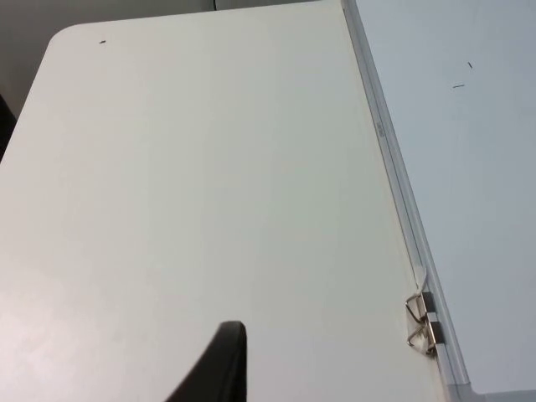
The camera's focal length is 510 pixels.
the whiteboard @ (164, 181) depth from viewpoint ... 0.55 m.
